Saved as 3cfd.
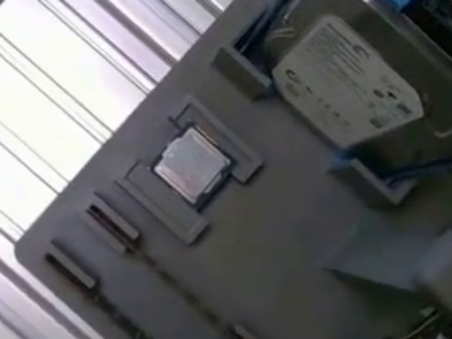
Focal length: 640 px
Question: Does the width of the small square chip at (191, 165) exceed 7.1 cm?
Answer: nope

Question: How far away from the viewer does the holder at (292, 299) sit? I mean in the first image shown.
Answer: 36.9 cm

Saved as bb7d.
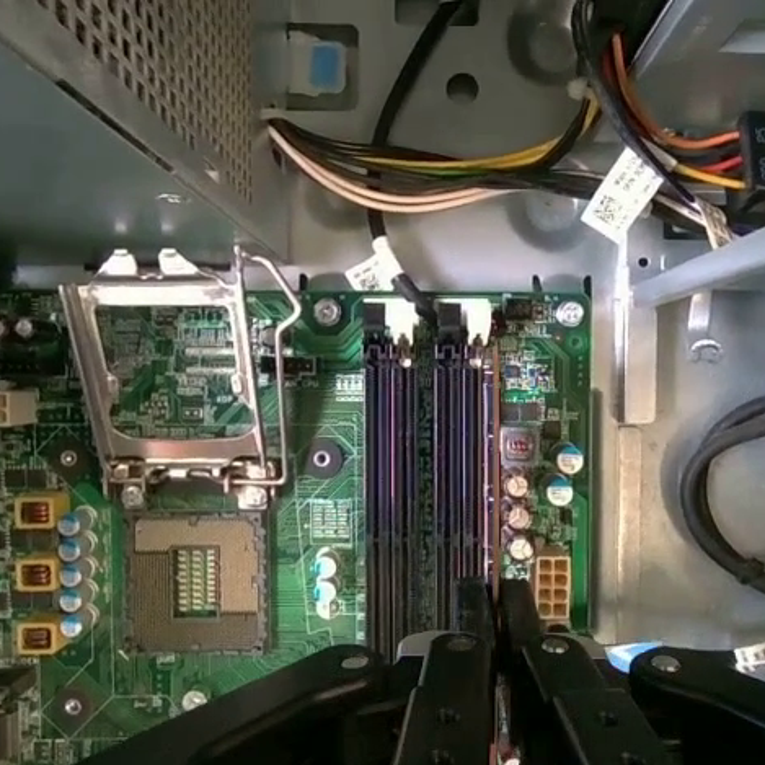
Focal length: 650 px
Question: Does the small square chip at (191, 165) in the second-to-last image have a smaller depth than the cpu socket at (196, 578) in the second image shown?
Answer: nope

